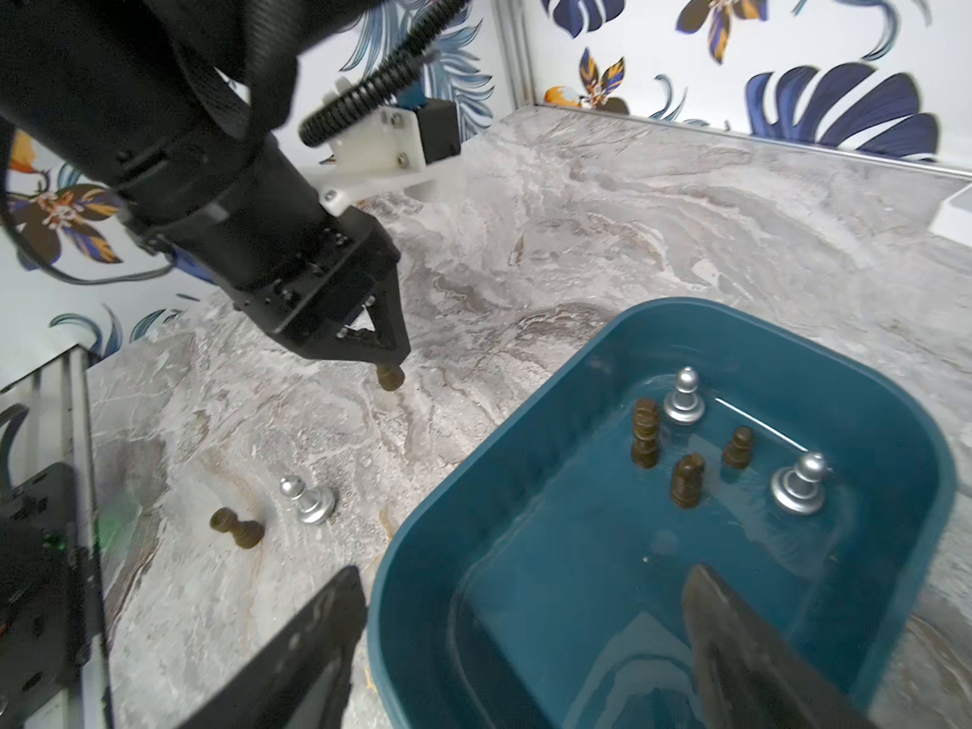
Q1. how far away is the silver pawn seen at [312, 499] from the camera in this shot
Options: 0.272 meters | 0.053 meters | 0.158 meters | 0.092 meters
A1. 0.272 meters

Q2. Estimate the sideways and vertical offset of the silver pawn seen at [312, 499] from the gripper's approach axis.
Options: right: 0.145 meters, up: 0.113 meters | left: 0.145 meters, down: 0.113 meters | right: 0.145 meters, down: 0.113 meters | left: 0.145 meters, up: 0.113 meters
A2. left: 0.145 meters, down: 0.113 meters

